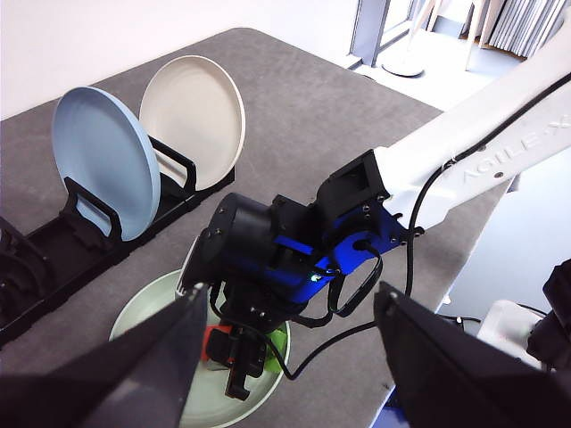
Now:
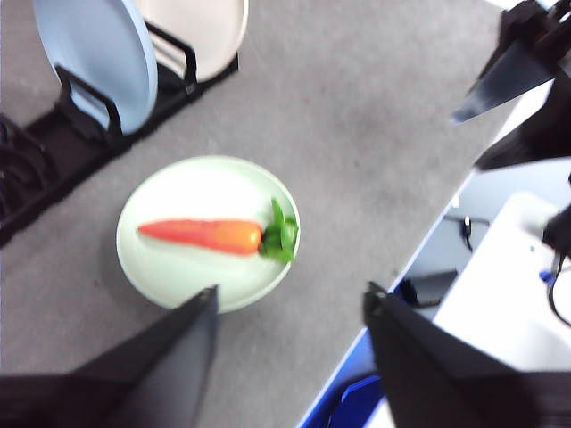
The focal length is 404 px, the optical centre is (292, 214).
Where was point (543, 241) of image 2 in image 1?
[528, 352]
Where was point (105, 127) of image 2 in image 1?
[106, 234]
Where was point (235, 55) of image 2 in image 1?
[232, 168]
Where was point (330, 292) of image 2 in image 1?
[320, 407]
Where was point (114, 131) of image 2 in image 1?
[114, 239]
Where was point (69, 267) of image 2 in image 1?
hidden
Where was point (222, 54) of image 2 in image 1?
[221, 168]
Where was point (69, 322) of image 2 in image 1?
out of view
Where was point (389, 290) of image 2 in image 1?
[380, 404]
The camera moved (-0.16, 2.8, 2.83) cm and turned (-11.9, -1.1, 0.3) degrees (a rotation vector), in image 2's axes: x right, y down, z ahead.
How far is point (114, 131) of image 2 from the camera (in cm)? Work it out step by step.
In image 1: (114, 239)
Lens distortion: small
With the camera's turn undone = (114, 239) rotated by (11.9, 1.1, -0.3) degrees = (122, 156)
Parallax in y = 156 - 131 = 25 px
Pixels from centre = 156 - 214 = -58 px
Depth = (focal length * move down - pixels from centre * move ahead) / parallax = (404 * 2.8 - (-58) * 2.83) / 25 = (1131.2 - (-164.14)) / 25 = 1295.34 / 25 = 51.8 cm
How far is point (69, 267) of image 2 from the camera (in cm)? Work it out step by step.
In image 1: hidden, so can't triangulate
Depth ~ 45.3 cm
